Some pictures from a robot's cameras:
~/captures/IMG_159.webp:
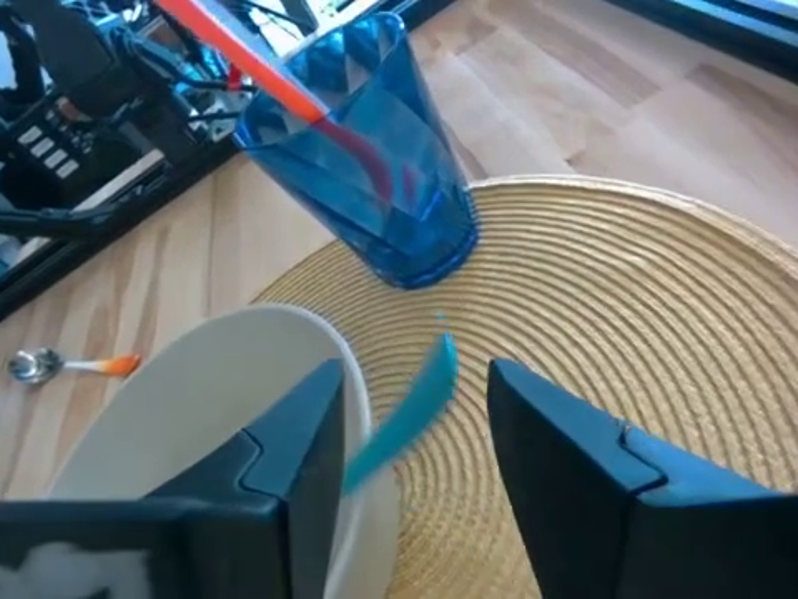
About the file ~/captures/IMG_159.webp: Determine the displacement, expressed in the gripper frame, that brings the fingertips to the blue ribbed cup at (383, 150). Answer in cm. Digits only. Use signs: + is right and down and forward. (-0.8, -3.4, 13.6)
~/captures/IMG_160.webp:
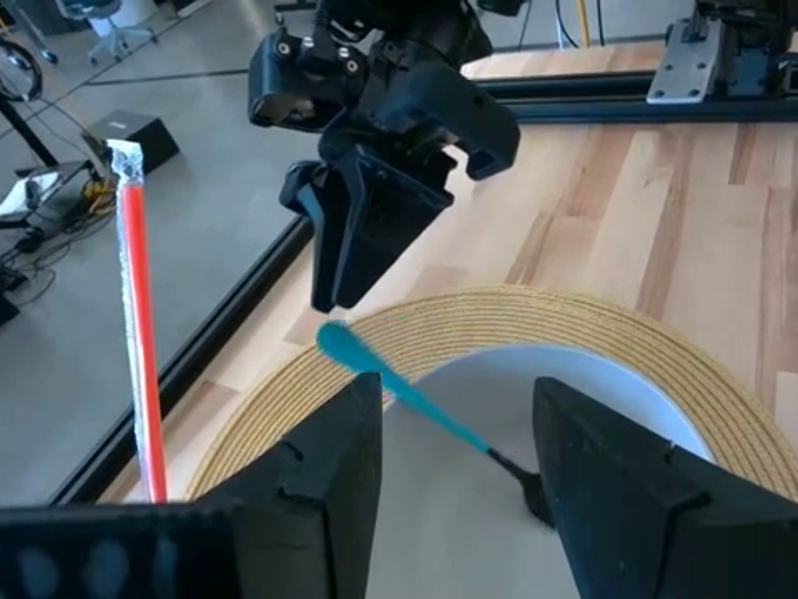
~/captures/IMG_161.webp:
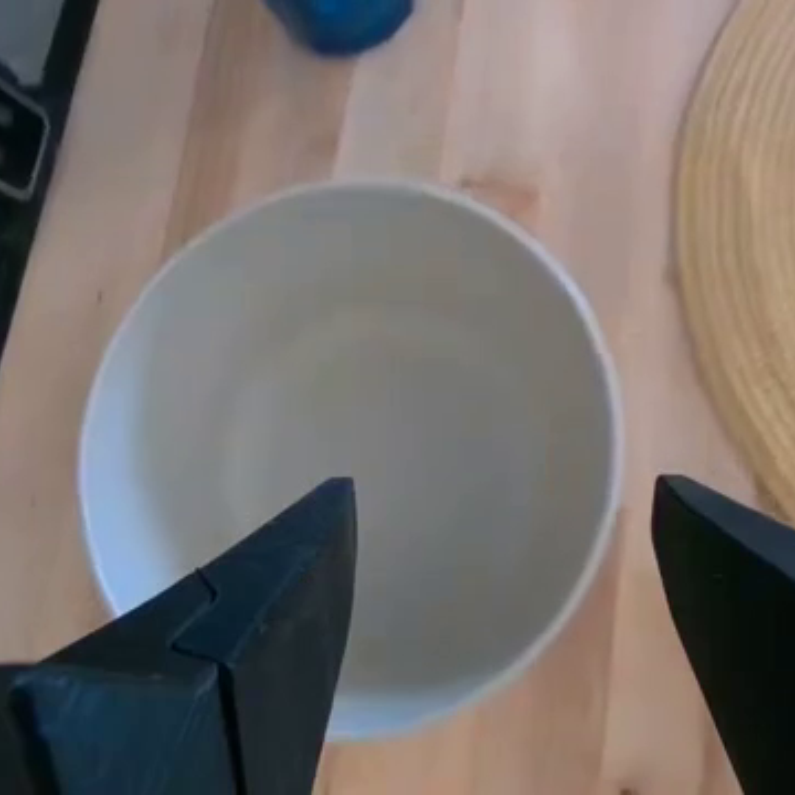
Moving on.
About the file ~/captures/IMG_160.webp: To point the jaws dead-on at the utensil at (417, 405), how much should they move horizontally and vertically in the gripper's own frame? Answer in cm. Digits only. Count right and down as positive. (-0.8, 9.7)
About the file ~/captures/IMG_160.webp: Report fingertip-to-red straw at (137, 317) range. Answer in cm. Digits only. 12.8
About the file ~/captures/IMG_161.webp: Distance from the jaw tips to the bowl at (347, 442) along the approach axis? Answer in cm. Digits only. 15.9
